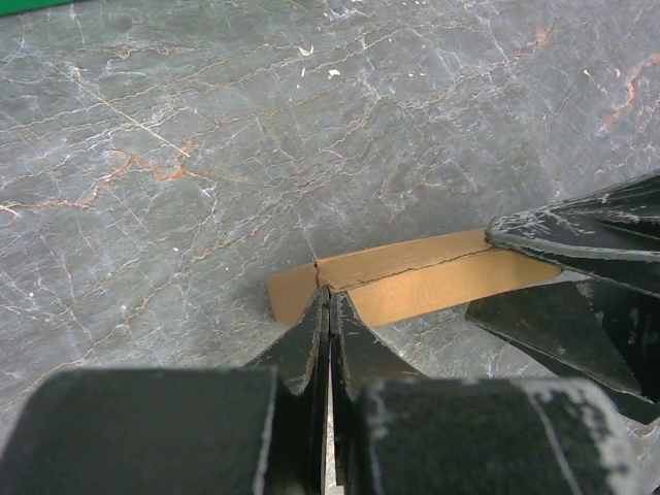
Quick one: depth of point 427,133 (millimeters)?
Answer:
Depth: 301 mm.
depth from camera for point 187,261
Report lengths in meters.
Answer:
Depth: 0.221 m.
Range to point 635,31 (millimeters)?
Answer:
439 mm.
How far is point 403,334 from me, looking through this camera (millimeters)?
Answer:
About 250 mm.
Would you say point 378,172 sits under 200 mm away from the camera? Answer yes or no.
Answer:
no
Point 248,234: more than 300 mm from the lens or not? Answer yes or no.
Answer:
no
